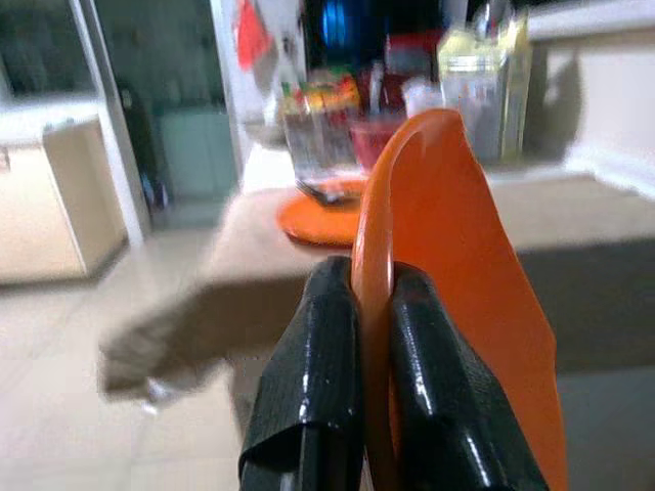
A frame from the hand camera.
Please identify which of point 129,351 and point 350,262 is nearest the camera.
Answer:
Point 350,262.
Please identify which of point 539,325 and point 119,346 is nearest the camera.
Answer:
Point 539,325.
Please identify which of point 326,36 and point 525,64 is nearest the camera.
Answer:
Point 525,64.
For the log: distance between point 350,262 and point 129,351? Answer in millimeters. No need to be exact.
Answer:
About 378 mm.
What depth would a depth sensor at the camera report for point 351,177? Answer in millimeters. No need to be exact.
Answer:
About 719 mm.
